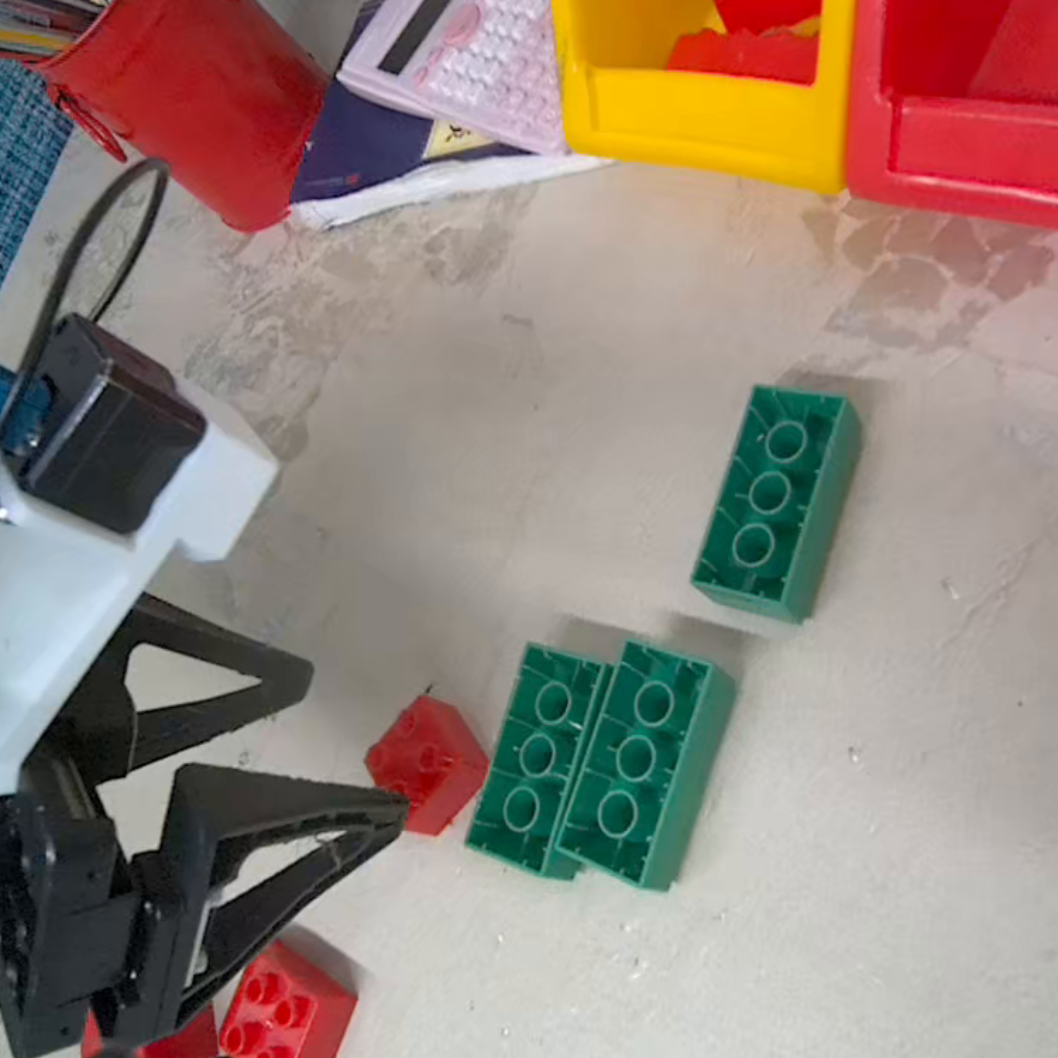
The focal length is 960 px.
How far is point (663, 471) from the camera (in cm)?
33.5
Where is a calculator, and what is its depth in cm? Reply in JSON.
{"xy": [459, 44], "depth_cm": 42.1}
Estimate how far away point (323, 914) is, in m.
0.347
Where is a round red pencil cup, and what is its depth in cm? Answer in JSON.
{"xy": [186, 74], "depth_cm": 42.8}
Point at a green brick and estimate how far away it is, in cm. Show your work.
Location: (797, 438)
Endpoints: (747, 609), (811, 393)
Size in pixels = √((811 − 747)² + (609 − 393)²) = 225 px
Physical size ≈ 6.8 cm
Distance from the camera = focal length × physical size / size in pixels = 960 × 6.8 / 225 = 29.0 cm
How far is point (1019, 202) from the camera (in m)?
0.267
